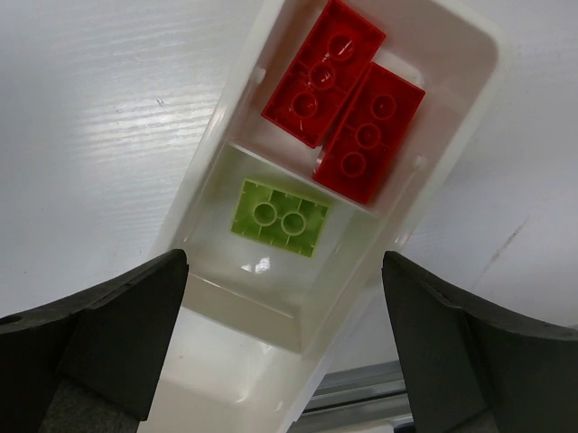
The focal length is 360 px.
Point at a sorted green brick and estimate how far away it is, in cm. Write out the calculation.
Position in the image: (281, 217)
Edge pixels: (238, 204), (320, 232)
Apparent span = √((320 − 238)² + (232 − 204)²) = 87 px
Actual span ≈ 4.7 cm
Depth = focal length × actual span / apparent span = 360 × 4.7 / 87 = 19.4 cm
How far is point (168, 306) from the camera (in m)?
0.129
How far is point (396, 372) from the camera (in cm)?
24.7
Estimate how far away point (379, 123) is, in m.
0.180
